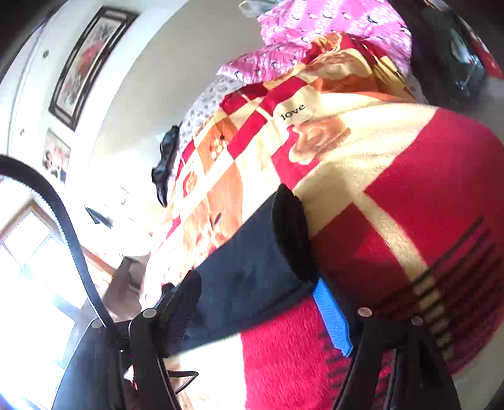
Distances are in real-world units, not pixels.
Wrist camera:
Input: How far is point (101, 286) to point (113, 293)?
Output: 0.998 m
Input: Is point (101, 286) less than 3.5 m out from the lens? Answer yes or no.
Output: Yes
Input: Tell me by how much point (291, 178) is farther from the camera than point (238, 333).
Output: 0.075 m
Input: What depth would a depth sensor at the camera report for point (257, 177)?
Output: 0.344 m
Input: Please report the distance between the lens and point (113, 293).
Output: 1.424 m
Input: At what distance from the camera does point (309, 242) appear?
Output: 0.145 m
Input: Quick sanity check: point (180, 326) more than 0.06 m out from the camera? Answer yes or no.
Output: Yes
